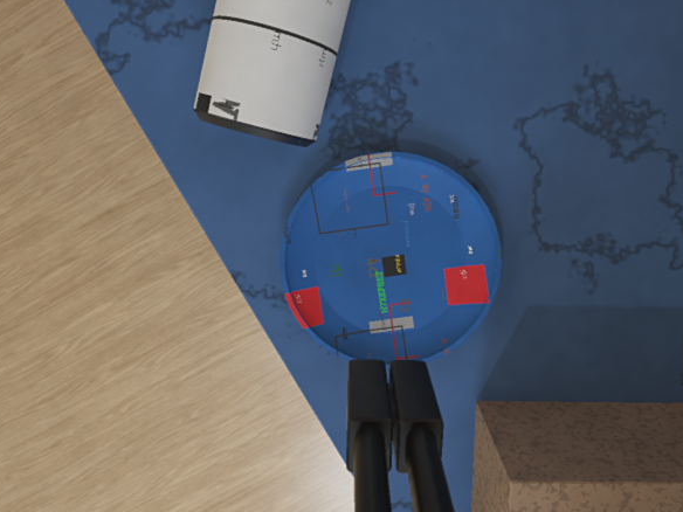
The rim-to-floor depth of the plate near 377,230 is 0.3 inches.
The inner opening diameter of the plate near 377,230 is 5.0 inches.
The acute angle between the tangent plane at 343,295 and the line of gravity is 90°.
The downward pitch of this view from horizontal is 78°.
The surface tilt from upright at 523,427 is 0°.
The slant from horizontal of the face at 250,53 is 7°.
